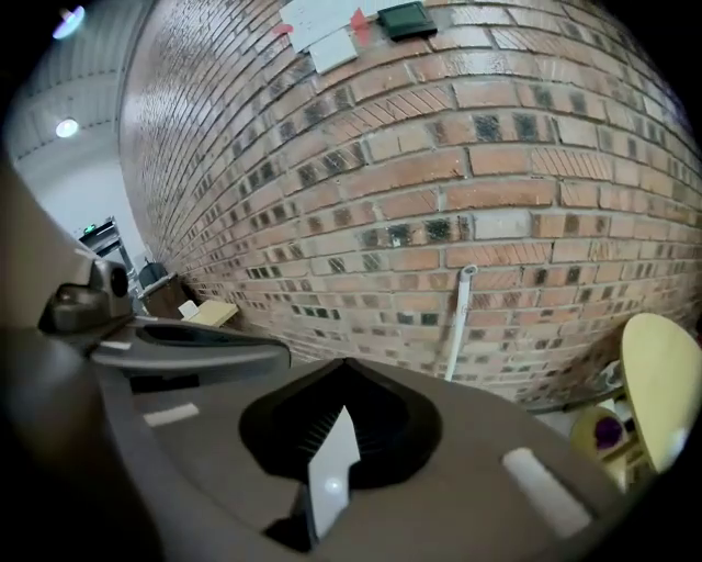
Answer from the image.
the spot at x=226, y=188 camera depth:
43.6 cm
distance from camera to the spot at x=314, y=279:
49.0 cm
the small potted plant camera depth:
Not in the image
can see the white pole:
Yes
